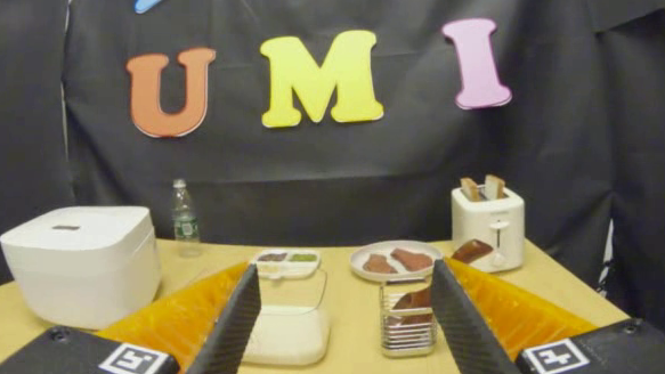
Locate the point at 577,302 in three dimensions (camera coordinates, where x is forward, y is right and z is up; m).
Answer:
(0.476, 0.385, -0.234)

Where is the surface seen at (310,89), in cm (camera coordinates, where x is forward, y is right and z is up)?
(101.0, -6.2, 31.0)

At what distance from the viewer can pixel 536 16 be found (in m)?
0.905

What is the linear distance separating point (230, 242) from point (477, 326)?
103.9cm

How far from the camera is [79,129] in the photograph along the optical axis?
1.049m

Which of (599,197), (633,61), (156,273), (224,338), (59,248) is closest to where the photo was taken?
(224,338)

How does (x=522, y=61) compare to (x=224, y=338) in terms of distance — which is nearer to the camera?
(x=224, y=338)

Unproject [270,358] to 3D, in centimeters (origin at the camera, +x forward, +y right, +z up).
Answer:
(44.6, -8.1, -26.6)

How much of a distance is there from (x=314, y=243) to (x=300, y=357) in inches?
24.19

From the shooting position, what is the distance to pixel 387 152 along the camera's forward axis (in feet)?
3.298

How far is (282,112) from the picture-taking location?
3.363 feet

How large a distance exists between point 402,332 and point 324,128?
706 millimetres

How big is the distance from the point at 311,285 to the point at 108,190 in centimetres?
82.4

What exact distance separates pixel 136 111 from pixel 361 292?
2.996 ft

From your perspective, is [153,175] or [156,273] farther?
[153,175]

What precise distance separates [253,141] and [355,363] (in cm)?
76.4

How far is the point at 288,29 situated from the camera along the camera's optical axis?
991 millimetres

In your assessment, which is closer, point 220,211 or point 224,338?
point 224,338

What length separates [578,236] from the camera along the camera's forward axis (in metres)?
1.021

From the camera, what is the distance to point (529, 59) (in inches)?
36.89

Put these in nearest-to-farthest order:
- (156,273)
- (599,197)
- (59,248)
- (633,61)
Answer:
(59,248) → (156,273) → (633,61) → (599,197)

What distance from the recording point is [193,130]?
104.5 centimetres

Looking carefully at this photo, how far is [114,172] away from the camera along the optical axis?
3.515 feet
